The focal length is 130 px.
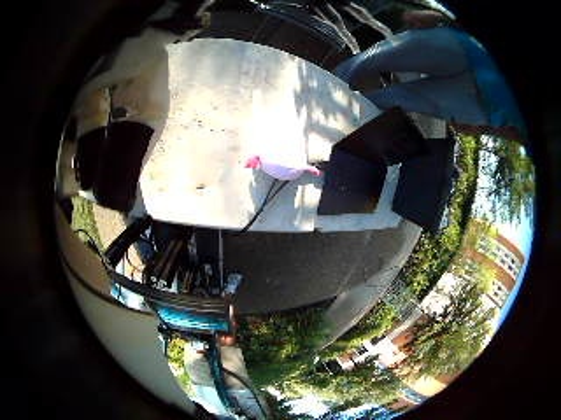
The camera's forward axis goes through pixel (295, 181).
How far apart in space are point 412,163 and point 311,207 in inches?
24.08

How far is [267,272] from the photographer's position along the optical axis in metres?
1.103

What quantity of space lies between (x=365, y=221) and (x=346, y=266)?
1.261 m

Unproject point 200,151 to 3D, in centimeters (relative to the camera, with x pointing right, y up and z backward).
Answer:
(-24.1, 10.9, -29.1)

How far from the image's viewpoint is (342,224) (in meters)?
0.560

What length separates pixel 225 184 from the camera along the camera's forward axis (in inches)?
13.43

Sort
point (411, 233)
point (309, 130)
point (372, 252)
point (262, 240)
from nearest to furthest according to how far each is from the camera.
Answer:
point (309, 130) → point (262, 240) → point (372, 252) → point (411, 233)

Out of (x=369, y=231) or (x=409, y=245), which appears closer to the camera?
(x=369, y=231)

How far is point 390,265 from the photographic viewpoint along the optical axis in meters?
2.215

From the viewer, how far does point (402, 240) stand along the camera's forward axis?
2.079 meters

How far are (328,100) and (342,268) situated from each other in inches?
70.32

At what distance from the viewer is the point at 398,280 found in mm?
2470

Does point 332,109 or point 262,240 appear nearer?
point 332,109

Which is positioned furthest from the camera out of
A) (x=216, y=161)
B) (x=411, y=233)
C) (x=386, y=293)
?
(x=386, y=293)

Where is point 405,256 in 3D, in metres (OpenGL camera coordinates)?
(3.007, -1.694, -2.596)

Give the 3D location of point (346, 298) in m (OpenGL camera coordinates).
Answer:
(0.974, -1.939, -1.907)

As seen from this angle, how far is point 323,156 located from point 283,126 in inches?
6.37

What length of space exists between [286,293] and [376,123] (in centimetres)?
168.7

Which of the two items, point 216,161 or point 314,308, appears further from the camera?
point 314,308

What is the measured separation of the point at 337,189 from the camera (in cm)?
46.5

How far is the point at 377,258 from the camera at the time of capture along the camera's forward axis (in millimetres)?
1821

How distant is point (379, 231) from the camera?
1.582m

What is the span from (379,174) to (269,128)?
507 millimetres
